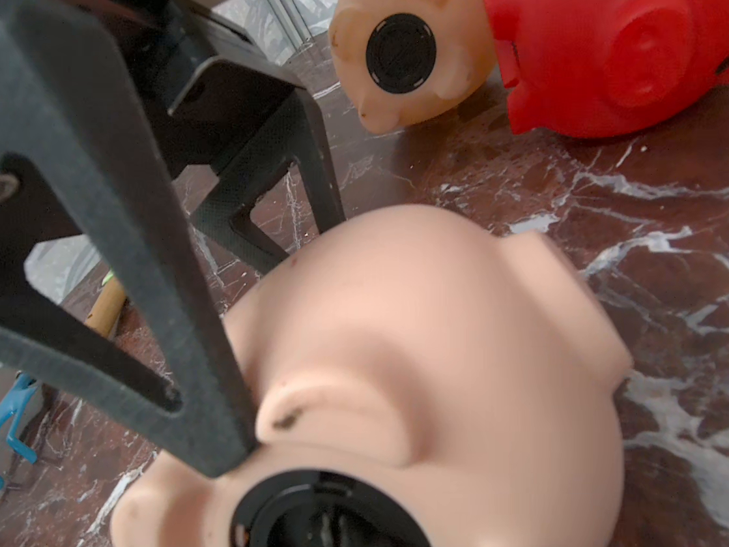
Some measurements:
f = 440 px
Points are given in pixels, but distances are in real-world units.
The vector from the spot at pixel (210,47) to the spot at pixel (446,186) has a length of 0.187 m.
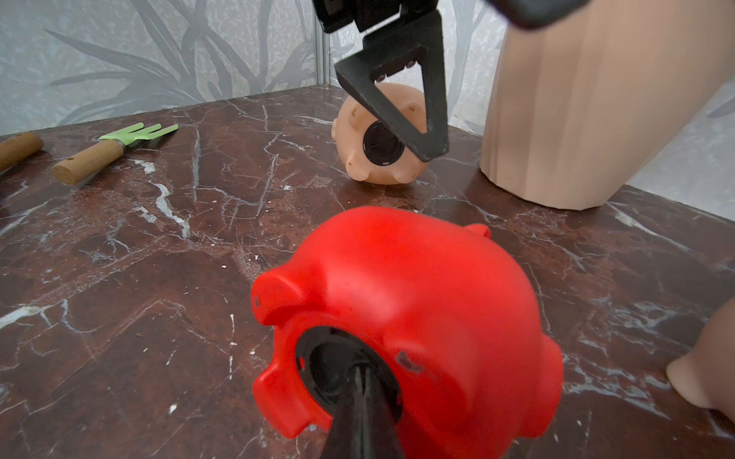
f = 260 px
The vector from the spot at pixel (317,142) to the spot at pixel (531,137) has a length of 0.287 m.
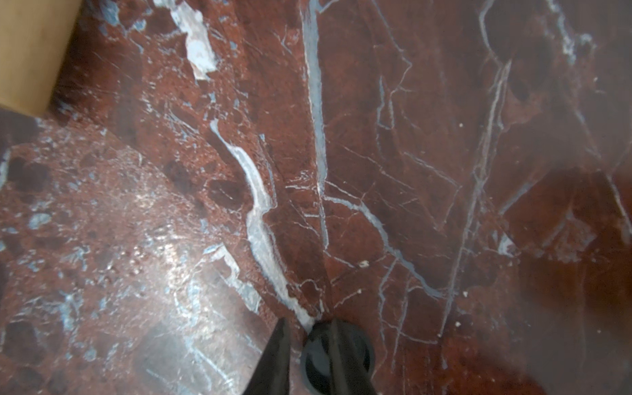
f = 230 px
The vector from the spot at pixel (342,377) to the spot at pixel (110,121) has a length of 0.130 m.
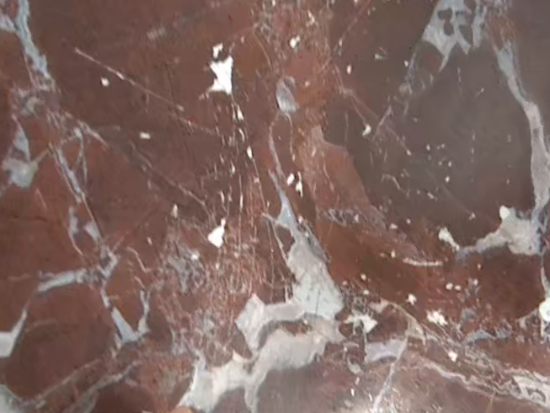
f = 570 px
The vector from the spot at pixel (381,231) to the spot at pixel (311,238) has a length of 0.028 m.
